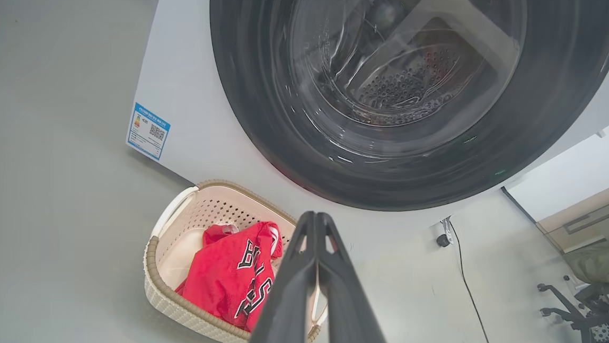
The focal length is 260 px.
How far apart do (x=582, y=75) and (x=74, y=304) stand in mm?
683

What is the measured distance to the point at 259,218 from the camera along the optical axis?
470mm

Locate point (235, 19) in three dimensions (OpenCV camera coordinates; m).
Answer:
(-0.079, -0.176, 0.312)

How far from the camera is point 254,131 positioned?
38.3cm

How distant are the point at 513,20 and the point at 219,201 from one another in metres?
0.466

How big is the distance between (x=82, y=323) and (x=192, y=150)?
28.9 cm

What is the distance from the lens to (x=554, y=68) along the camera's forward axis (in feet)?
0.890

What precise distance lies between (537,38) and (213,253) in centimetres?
48.8

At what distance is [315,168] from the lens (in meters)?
0.410

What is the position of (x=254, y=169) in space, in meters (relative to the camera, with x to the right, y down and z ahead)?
(-0.087, -0.001, 0.456)

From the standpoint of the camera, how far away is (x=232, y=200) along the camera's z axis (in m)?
0.449

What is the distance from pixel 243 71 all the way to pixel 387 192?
0.277 metres

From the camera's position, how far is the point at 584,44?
24.6cm

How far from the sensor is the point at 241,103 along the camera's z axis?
14.23 inches

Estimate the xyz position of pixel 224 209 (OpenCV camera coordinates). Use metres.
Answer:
(-0.139, 0.068, 0.455)

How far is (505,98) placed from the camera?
31.6cm

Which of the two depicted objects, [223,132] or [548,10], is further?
[223,132]

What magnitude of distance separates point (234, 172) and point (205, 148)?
2.42 inches

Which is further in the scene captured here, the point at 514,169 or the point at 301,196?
the point at 301,196

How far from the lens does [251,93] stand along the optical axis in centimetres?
35.8
